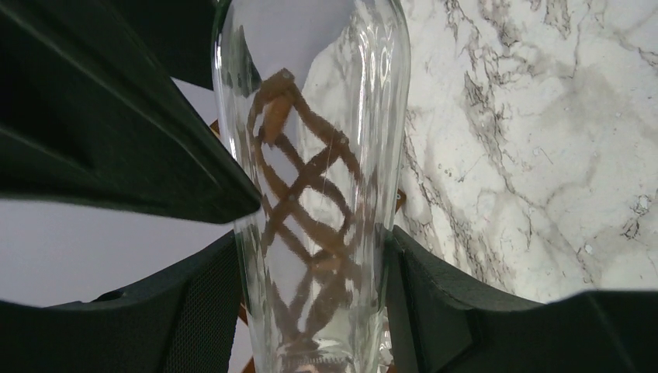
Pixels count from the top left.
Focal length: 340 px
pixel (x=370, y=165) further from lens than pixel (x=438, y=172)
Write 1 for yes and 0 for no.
0

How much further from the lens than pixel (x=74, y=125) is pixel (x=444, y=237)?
About 30.6 cm

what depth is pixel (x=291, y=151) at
About 8.8 cm

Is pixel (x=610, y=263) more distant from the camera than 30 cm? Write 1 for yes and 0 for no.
0

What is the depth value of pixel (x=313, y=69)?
About 8.0 cm

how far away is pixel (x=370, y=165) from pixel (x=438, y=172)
About 30.5 cm

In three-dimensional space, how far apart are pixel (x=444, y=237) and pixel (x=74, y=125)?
About 35.5 cm

